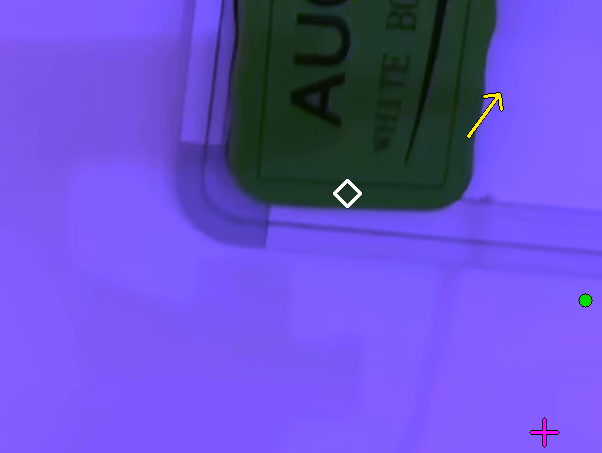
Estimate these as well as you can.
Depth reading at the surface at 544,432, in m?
0.330

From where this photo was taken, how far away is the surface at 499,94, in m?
0.300

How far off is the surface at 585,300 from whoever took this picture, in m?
0.320

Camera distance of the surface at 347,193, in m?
0.287

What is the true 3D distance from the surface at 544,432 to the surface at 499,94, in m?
0.104

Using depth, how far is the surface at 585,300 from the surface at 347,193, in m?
0.082

